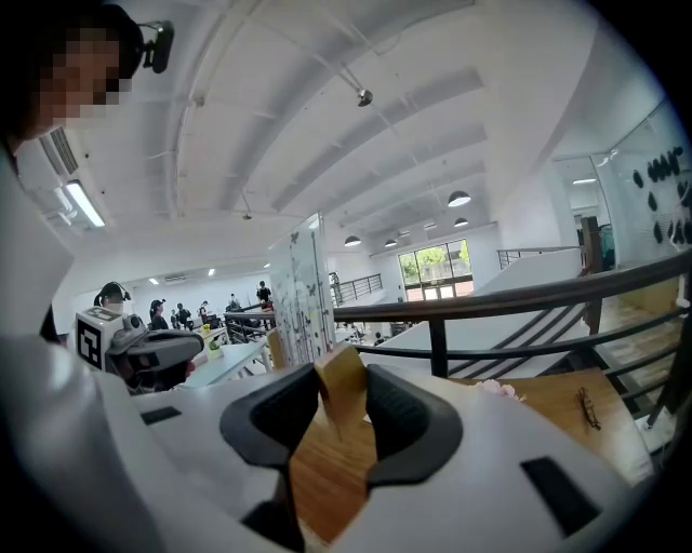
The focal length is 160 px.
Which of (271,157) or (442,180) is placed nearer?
(271,157)

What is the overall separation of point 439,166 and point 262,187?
4.551 metres

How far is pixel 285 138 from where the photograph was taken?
2184 millimetres

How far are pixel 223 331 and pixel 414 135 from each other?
5.381 m

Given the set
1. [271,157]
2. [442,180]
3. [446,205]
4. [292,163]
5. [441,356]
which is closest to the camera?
[441,356]

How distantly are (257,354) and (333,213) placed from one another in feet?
16.386

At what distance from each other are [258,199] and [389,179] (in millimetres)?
3481

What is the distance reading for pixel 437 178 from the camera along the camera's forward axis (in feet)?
13.285

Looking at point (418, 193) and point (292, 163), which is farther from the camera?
point (418, 193)

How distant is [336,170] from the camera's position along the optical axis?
3.423 m

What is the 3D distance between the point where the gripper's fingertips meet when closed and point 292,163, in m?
3.880

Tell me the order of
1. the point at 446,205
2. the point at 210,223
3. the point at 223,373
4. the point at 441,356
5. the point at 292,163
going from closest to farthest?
the point at 441,356 < the point at 223,373 < the point at 292,163 < the point at 210,223 < the point at 446,205

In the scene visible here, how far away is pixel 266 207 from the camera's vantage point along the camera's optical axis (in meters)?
4.244

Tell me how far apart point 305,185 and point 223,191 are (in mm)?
1871

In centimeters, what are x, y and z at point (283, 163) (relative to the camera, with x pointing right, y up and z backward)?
(-127.2, 239.7, -279.8)

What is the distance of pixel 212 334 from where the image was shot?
7.577 ft

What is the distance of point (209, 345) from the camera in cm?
110.4

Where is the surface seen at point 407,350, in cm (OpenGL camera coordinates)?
(27.7, -31.8, -68.5)

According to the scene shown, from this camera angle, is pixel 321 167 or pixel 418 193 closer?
pixel 321 167

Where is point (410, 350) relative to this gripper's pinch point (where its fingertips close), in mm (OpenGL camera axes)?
(297, -263, -571)

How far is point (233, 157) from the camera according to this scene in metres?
2.064

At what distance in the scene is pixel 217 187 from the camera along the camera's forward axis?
257.3cm

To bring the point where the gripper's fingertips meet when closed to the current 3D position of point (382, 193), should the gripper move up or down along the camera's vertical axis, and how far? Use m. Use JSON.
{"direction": "up", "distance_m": 2.786}

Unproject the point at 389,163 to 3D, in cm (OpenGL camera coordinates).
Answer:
(108.8, 292.6, -349.0)

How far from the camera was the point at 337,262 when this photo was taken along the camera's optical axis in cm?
570.4

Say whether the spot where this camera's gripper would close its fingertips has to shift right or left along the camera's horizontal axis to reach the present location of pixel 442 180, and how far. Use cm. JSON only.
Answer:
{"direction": "right", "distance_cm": 287.3}

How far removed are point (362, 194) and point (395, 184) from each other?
1.004 m
